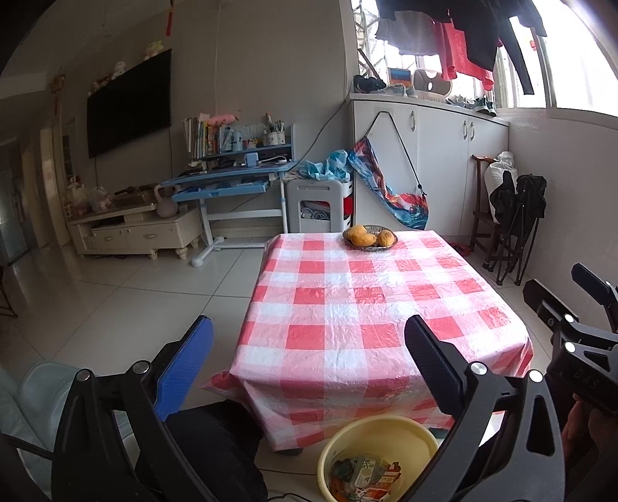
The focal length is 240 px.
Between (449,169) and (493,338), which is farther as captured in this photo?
(449,169)

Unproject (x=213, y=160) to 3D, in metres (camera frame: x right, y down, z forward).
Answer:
(-0.663, -0.637, 1.509)

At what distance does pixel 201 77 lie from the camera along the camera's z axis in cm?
127.1

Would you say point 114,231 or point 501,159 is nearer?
point 501,159

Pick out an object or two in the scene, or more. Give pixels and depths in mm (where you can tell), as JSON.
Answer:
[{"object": "yellow basin", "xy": [386, 432], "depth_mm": 360}, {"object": "trash", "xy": [363, 477]}]

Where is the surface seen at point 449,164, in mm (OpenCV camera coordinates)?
(901, -549, 1259)

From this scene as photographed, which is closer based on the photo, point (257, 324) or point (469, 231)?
point (257, 324)

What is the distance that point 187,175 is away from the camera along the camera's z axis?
1276 millimetres

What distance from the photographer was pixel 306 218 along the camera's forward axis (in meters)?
1.467

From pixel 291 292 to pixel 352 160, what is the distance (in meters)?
1.052

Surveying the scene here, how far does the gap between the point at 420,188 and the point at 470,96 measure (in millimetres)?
1063

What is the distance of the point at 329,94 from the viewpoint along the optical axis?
1331 millimetres

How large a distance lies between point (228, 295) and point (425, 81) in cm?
189.9

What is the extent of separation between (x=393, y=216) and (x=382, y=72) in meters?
1.158

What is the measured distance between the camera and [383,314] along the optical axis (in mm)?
376

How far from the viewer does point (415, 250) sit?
0.577 metres

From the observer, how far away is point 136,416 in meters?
0.043

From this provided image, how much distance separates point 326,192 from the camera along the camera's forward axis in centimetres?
133.2
